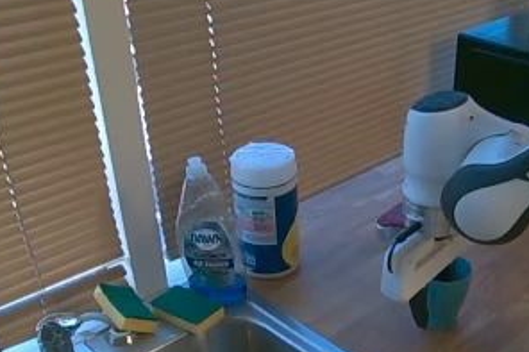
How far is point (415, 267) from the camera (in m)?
0.942
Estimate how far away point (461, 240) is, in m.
1.013
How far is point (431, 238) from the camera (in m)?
0.944
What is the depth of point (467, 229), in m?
0.803
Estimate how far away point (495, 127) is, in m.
0.854
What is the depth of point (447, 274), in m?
1.040
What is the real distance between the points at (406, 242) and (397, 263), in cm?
3.0
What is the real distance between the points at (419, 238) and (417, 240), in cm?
0.5
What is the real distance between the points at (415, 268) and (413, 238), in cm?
4.1
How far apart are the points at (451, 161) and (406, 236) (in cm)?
11.3
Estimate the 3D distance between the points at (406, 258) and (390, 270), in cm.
3.1
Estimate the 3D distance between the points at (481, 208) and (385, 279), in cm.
20.7
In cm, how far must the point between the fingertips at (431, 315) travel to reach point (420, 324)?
3.4
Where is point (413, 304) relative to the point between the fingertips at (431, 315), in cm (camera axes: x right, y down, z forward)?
-3.2, -2.1, -4.6
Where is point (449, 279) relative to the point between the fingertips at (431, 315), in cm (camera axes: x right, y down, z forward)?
2.2, -5.5, -2.4
